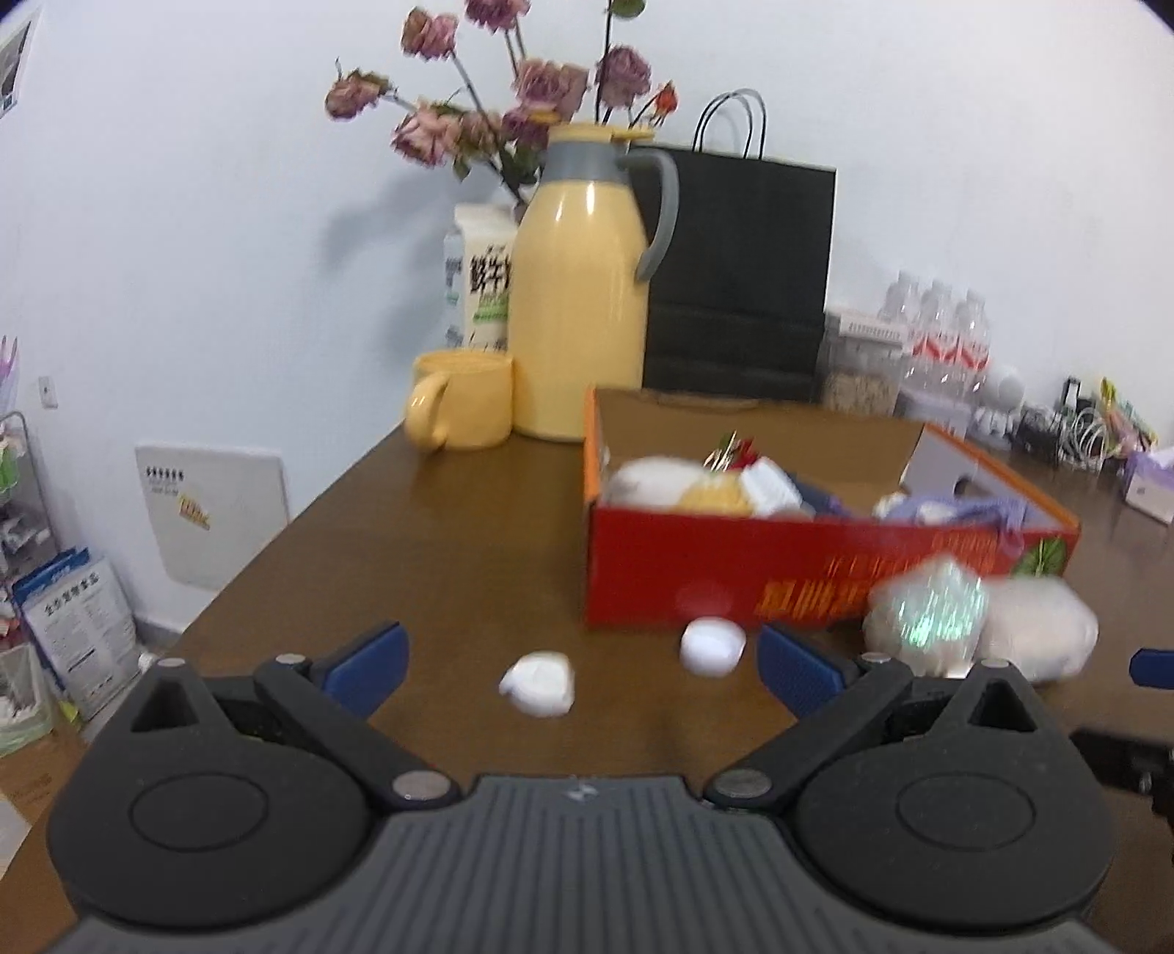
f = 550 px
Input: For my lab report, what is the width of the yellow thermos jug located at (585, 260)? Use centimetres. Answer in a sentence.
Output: The yellow thermos jug located at (585, 260) has a width of 13.2 centimetres.
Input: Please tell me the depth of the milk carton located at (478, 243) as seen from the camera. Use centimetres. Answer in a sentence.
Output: From where the picture was taken, the milk carton located at (478, 243) is about 53.7 centimetres away.
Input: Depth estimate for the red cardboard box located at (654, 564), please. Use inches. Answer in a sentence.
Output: In this image, the depth of the red cardboard box located at (654, 564) is roughly 9.9 inches.
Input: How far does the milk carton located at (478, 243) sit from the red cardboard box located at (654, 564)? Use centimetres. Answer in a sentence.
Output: The distance separating the red cardboard box located at (654, 564) and the milk carton located at (478, 243) is roughly 43.8 centimetres.
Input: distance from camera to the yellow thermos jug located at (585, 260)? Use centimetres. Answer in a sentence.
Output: In this image, the depth of the yellow thermos jug located at (585, 260) is roughly 46.6 centimetres.
